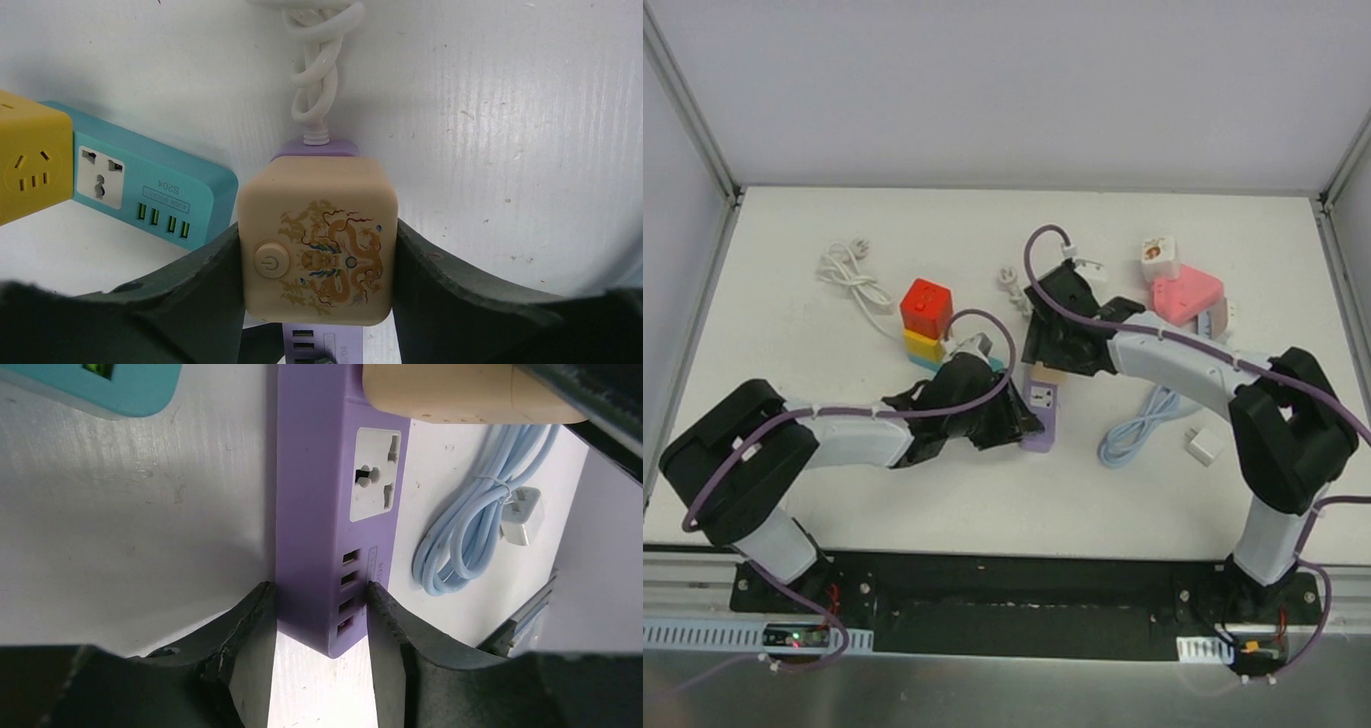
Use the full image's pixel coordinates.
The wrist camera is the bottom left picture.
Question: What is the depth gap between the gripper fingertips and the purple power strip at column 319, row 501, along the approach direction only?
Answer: Around 1.0 centimeters forward.

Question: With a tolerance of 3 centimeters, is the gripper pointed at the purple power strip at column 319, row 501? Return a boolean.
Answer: false

